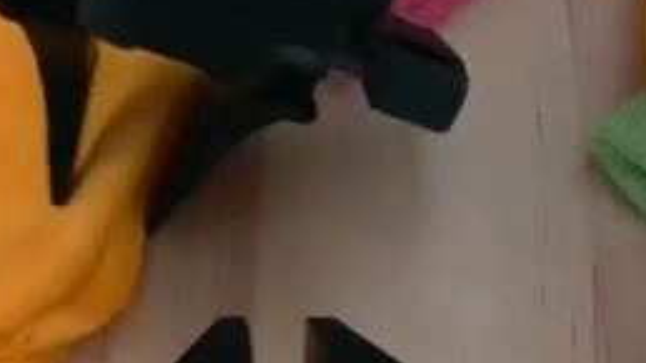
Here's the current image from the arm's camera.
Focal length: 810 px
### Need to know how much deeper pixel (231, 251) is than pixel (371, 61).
4.9 centimetres.

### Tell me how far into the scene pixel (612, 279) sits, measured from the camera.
27.7 centimetres.

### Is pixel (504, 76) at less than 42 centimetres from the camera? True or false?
True.

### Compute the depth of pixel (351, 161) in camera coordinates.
29.9 centimetres.

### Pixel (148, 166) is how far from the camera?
27.5 centimetres.

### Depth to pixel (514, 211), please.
28.8 centimetres.

